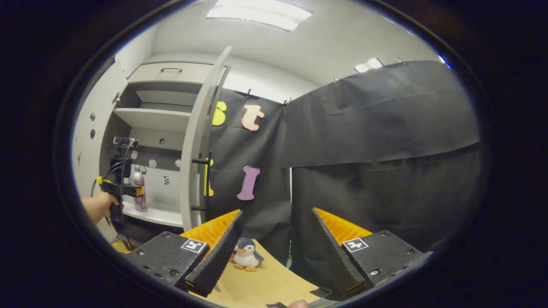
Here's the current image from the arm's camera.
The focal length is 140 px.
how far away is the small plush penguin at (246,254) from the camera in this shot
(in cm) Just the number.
52.4
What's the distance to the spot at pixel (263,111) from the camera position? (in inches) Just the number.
46.9
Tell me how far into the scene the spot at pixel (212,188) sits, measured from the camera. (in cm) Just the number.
95.8
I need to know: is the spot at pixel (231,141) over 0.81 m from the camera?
yes
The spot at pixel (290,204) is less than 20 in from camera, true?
no
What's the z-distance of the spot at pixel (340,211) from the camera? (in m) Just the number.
0.708
